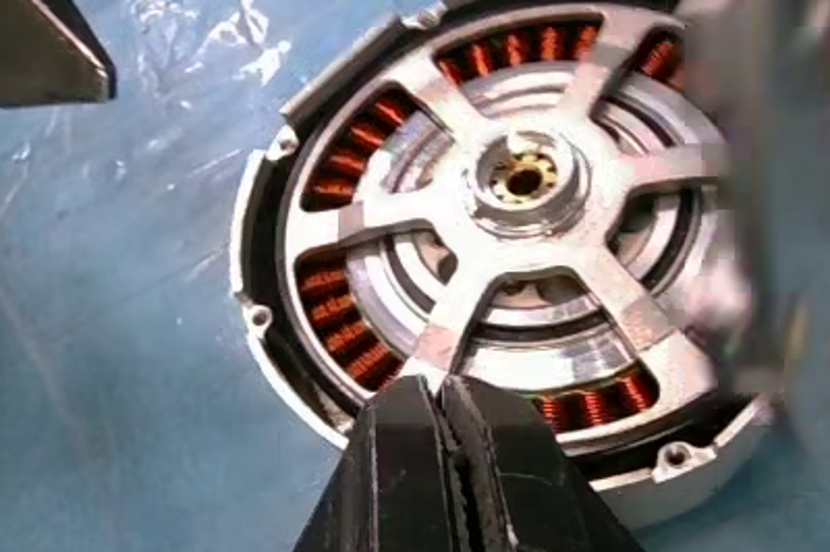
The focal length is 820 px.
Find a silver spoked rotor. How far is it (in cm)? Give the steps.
Pixel: (530, 254)
Edges: (237, 300), (729, 221)
Size in the image = √((729 - 237)² + (300 - 221)²) = 498 px
Real size ≈ 7.4 cm
Distance = focal length · real size / size in the image = 820 · 7.4 / 498 = 12.2 cm
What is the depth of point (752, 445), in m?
0.103
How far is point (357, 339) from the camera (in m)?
0.128
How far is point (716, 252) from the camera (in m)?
0.110
